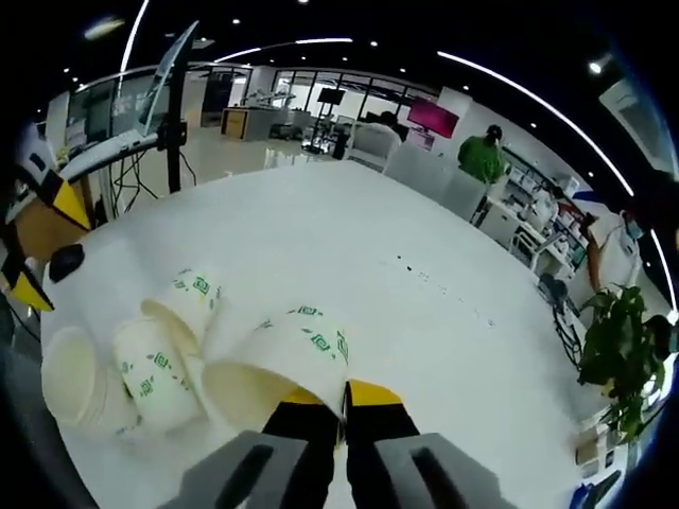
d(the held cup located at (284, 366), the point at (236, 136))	487.7 cm.
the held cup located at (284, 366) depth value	7.6 cm.
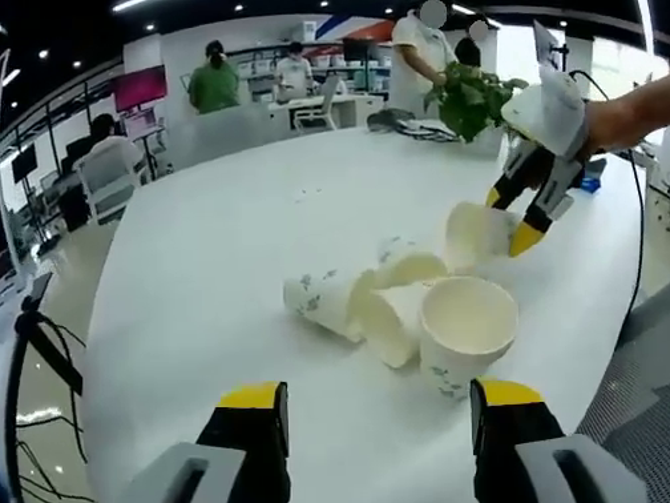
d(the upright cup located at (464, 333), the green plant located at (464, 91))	74.7 cm.
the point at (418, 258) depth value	27.9 cm.
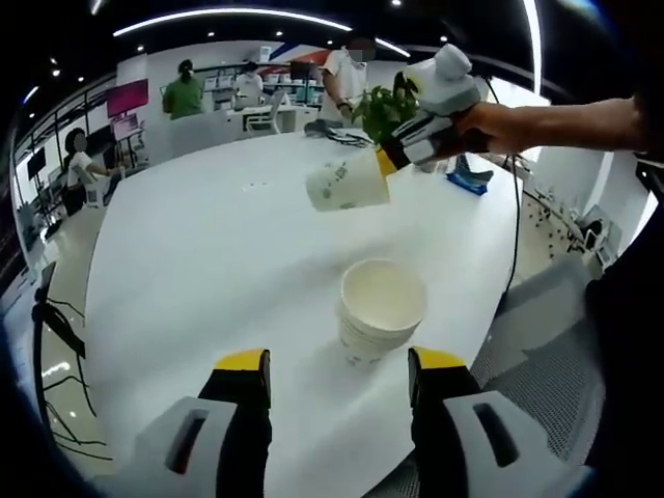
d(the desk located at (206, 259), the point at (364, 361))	29.4 cm.
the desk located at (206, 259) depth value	32.6 cm.
